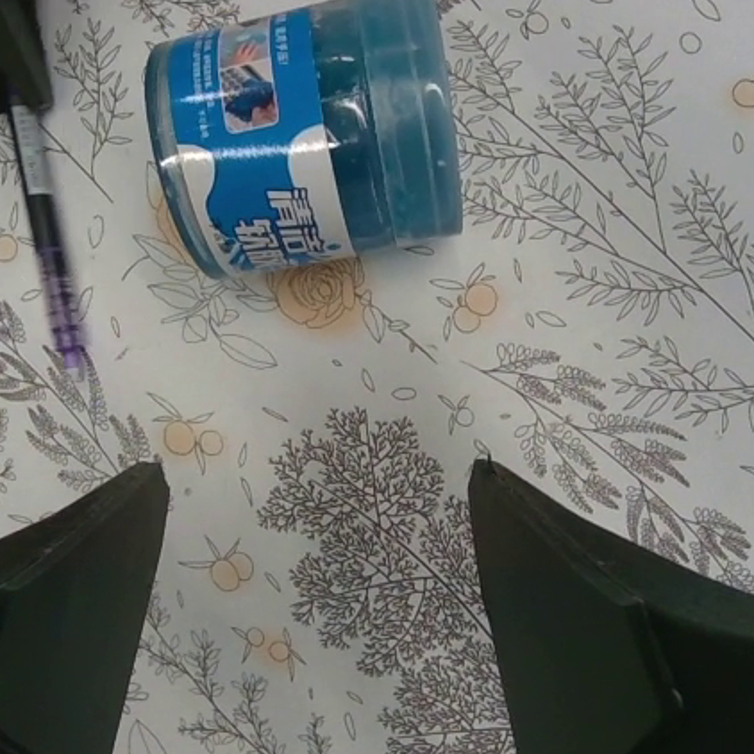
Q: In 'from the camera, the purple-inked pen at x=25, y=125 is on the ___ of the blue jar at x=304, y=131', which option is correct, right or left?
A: Left.
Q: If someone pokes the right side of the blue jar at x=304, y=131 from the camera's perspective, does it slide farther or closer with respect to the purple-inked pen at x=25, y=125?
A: Closer.
